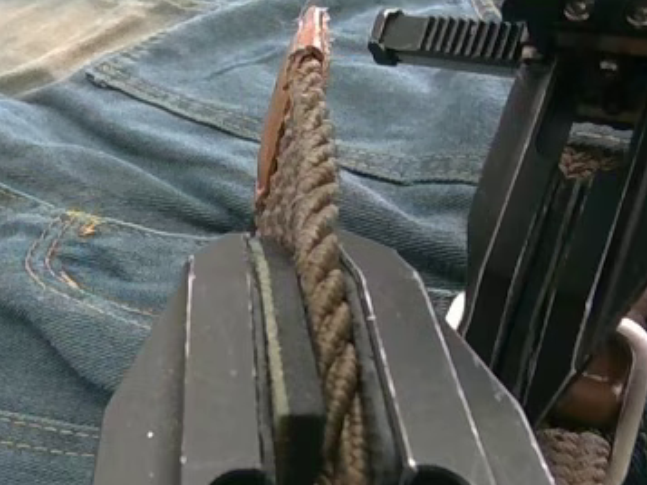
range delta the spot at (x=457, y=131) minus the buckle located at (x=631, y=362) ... 12 centimeters
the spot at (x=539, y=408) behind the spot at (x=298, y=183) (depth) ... 5 centimeters
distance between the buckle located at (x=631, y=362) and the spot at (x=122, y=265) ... 15 centimeters
